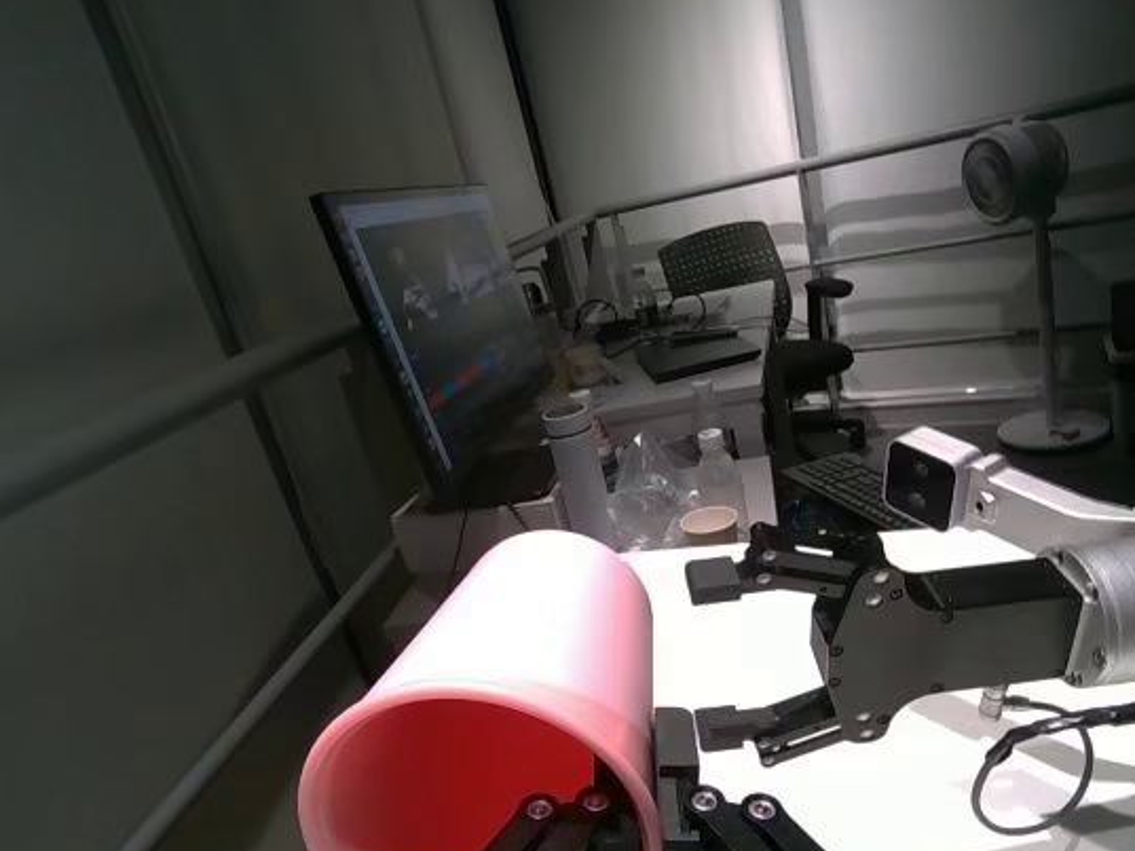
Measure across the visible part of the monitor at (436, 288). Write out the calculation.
Real size ≈ 36.1 cm
Endpoints: (396, 191), (497, 435)
Size in the image = √((497 − 396)² + (435 − 191)²) = 264 px
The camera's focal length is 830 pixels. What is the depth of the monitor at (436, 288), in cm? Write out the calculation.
Depth = focal length × real size / size in the image = 830 × 36.1 / 264 = 113.5 cm
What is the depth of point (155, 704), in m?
1.03
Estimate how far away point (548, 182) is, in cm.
312.8
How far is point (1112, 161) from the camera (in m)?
2.52
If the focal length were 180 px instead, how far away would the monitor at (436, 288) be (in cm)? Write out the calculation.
Depth = focal length × real size / size in the image = 180 × 36.1 / 264 = 24.6 cm
